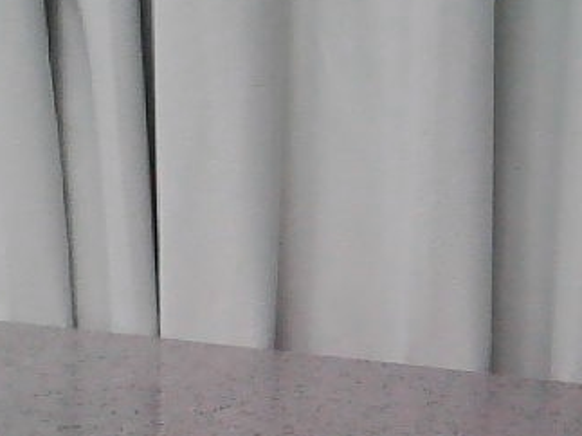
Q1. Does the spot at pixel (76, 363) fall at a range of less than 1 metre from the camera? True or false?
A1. True.

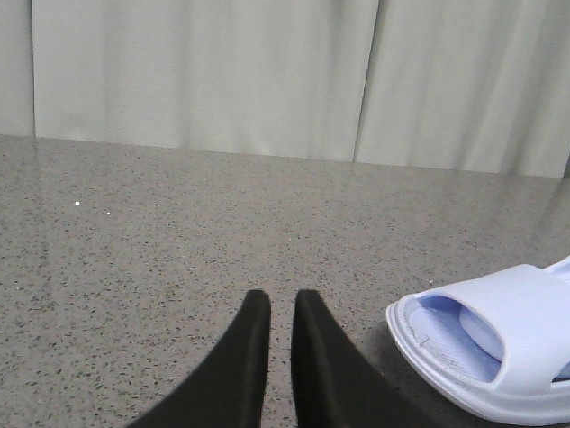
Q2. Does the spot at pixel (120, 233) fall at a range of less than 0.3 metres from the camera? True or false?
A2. False.

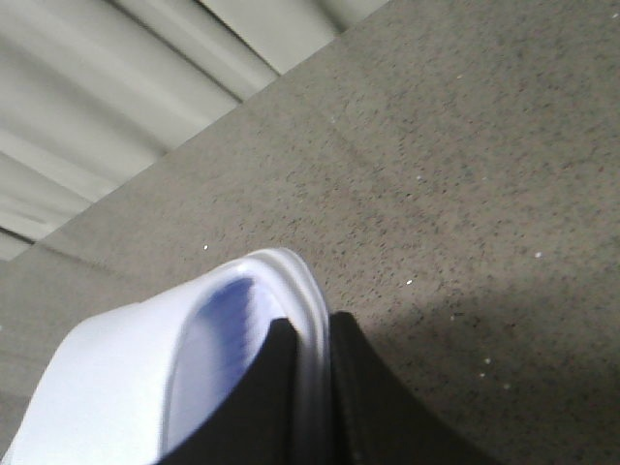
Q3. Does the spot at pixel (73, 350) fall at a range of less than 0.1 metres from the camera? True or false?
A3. False.

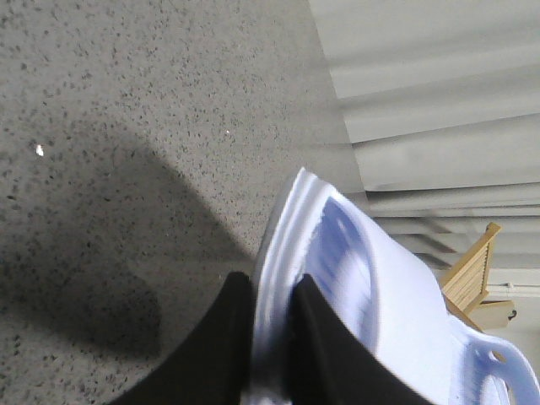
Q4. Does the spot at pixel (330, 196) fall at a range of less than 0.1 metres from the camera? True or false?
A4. False.

